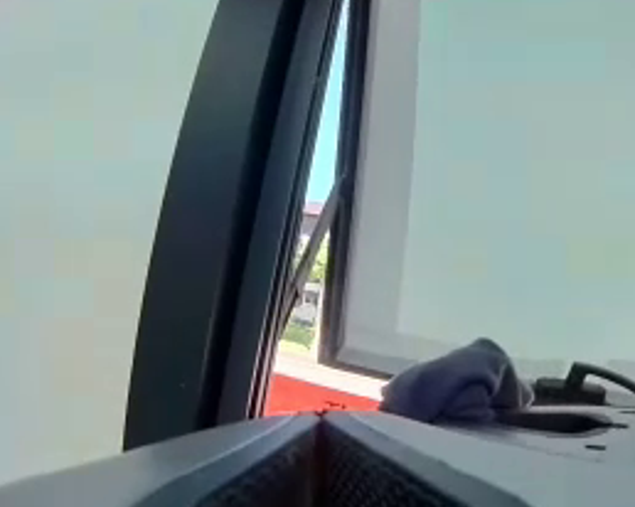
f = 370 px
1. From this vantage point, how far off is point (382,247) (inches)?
The distance from the camera to point (382,247) comes out to 22.6 inches.
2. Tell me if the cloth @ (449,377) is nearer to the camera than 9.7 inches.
yes
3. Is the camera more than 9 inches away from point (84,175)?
yes
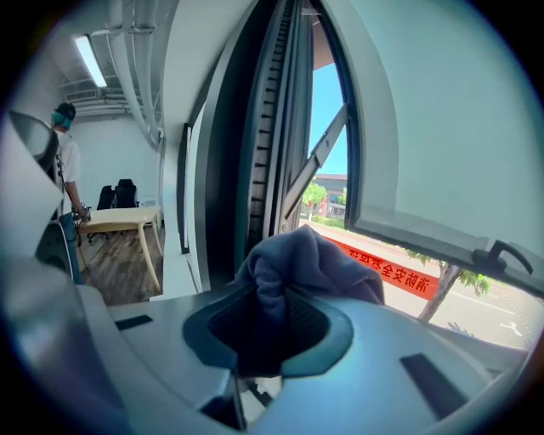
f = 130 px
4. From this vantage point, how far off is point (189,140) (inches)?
The distance from the camera to point (189,140) comes out to 47.0 inches.
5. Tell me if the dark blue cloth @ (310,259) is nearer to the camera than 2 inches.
no
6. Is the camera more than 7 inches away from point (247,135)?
no
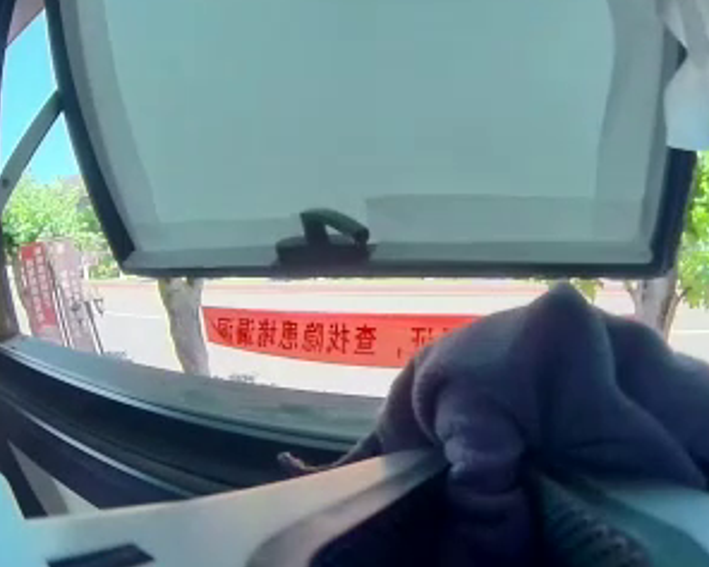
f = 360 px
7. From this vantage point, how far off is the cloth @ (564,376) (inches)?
The distance from the camera to the cloth @ (564,376) comes out to 3.2 inches.
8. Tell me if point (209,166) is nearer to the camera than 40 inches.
yes
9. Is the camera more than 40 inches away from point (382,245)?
no
